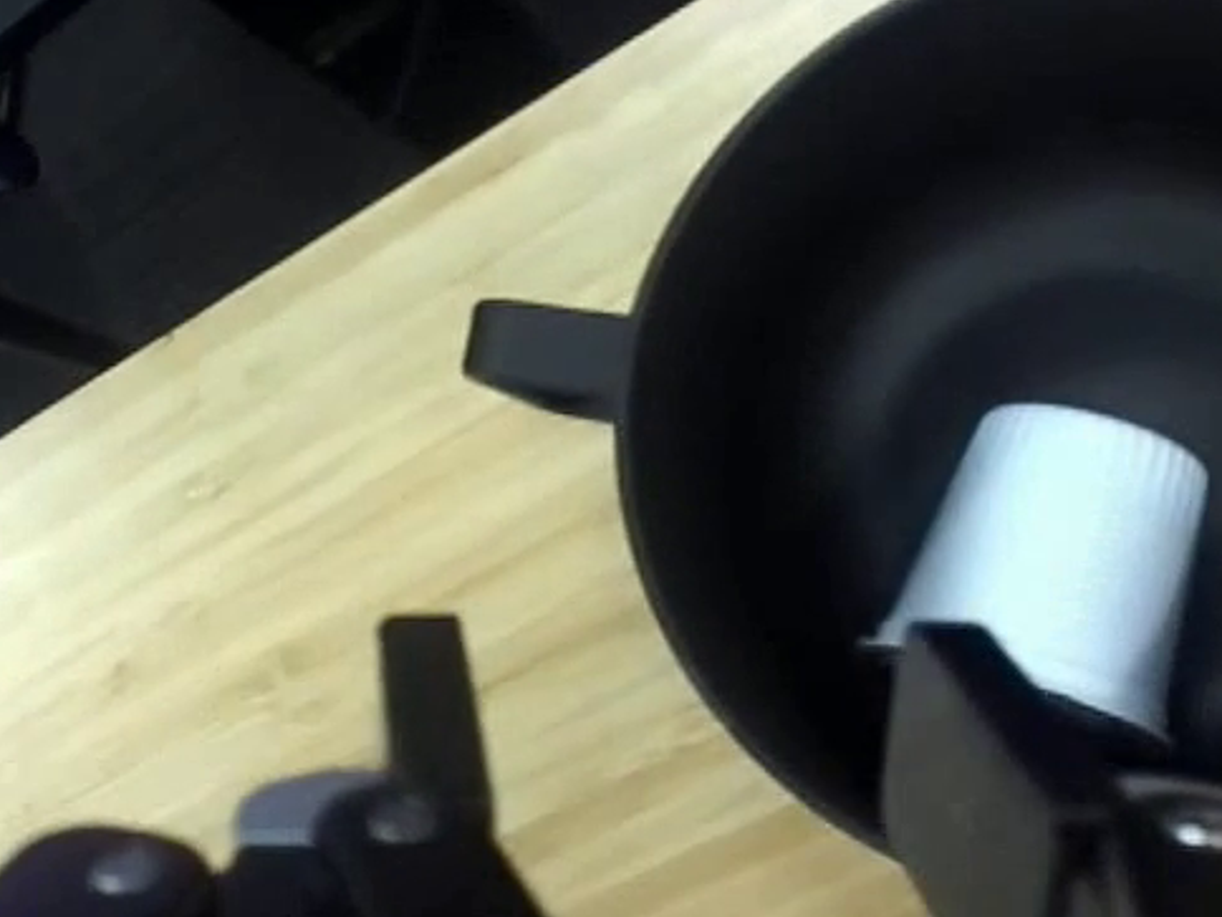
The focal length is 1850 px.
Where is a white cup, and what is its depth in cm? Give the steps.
Position in the image: (1066, 551)
Opposite edges: (940, 511), (1187, 593)
Apparent size = sqrt((1187 - 940)**2 + (593 - 511)**2) = 260 px
Real size ~ 3.9 cm
Distance = focal length * real size / apparent size = 1850 * 3.9 / 260 = 27.8 cm
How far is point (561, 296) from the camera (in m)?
0.36
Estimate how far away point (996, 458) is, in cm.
29.6
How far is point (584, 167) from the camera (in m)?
0.36
